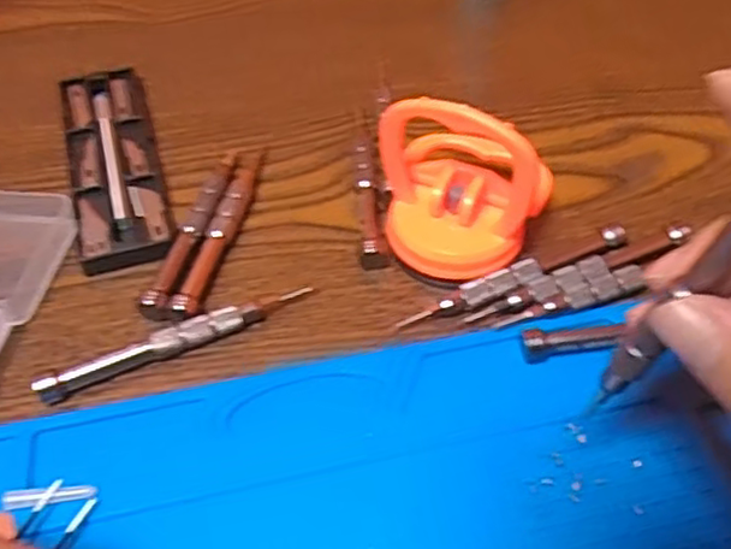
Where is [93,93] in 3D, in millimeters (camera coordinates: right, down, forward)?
(-134, -89, 387)

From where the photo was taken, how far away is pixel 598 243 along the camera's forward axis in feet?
1.020

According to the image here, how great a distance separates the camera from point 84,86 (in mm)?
388

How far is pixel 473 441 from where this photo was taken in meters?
0.263

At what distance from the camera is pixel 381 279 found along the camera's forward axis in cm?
31.2

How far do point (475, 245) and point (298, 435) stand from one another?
10.1 centimetres

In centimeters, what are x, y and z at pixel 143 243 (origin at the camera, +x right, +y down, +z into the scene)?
(-9.1, -1.3, 32.0)

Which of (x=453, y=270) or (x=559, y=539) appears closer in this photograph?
(x=559, y=539)

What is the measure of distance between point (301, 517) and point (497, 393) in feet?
0.261

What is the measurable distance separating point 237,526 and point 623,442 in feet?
0.424

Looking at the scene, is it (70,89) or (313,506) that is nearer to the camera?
(313,506)

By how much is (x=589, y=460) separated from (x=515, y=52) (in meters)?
0.244

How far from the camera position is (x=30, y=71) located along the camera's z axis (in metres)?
0.414

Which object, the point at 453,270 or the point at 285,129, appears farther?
the point at 285,129

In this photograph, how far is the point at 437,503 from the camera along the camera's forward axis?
0.818ft

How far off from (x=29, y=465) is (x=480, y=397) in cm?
15.3

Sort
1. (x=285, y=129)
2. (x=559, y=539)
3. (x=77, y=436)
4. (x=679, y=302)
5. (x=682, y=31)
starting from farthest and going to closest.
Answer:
(x=682, y=31) → (x=285, y=129) → (x=77, y=436) → (x=559, y=539) → (x=679, y=302)

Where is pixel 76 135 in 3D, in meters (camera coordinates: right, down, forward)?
(-0.134, -0.065, 0.365)

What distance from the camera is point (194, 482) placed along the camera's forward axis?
255mm

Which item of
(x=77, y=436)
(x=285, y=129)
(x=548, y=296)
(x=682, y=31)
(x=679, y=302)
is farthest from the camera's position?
(x=682, y=31)

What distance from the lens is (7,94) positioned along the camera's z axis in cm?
40.2

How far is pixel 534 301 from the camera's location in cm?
29.4

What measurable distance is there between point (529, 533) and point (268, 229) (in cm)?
16.4
